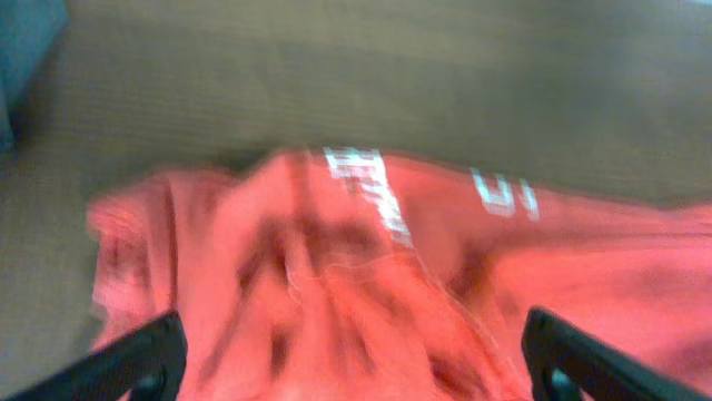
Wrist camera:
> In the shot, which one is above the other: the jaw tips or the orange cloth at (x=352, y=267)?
The orange cloth at (x=352, y=267).
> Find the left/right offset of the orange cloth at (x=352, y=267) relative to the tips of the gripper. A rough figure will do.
Left by 2 mm.
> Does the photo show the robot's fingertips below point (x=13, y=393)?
No.
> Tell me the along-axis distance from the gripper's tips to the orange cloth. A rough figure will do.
Around 104 mm.
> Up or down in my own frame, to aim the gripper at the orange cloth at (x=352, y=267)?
Down.
